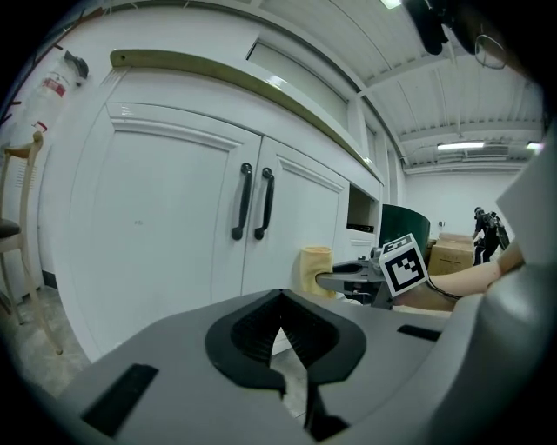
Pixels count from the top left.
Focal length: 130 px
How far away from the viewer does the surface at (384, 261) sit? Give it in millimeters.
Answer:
approx. 158 millimeters
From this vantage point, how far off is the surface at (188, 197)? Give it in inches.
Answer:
approx. 6.3 inches
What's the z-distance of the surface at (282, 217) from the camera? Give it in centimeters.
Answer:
approx. 24.6 centimeters
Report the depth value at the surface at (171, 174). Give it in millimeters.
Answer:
approx. 145 millimeters
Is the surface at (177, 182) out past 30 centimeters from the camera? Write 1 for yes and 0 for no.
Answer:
0
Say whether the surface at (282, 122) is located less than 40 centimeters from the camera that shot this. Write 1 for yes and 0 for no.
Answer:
1
